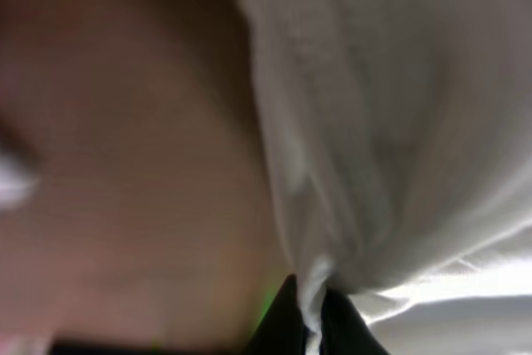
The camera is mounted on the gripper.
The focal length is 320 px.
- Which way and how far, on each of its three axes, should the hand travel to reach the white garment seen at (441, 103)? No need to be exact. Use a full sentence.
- In the end effector's own frame, reaching the white garment seen at (441, 103) takes a move of 3 cm to the right, 6 cm up and 0 cm forward.
